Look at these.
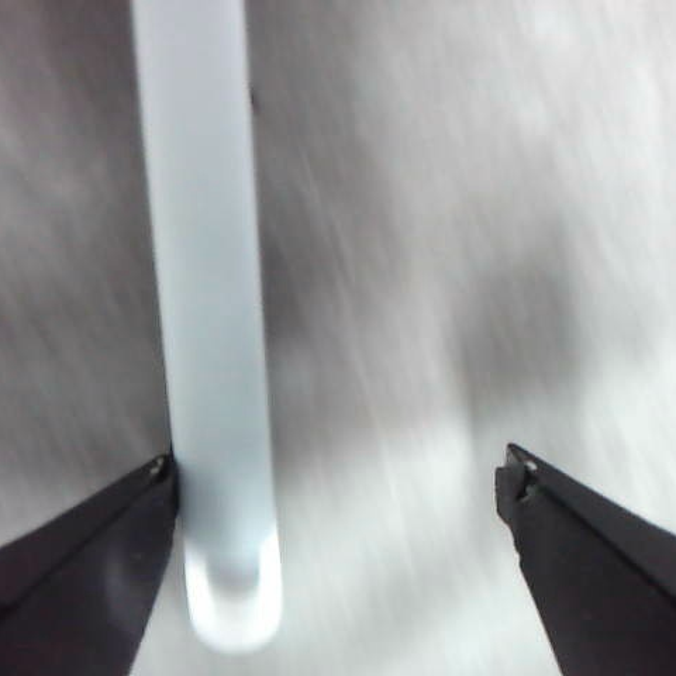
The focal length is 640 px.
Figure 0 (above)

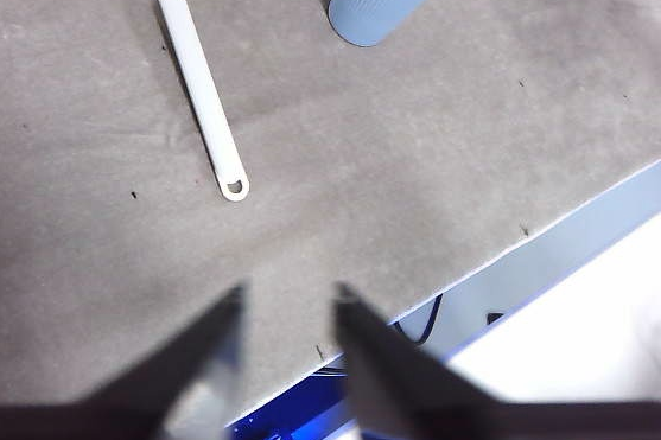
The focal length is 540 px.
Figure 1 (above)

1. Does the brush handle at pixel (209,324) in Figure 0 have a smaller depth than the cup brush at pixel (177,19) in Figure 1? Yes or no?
Yes
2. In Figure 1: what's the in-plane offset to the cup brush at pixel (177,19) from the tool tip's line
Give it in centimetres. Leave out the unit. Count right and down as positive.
(-8.1, -5.2)
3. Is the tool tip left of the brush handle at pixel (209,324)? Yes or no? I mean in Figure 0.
No
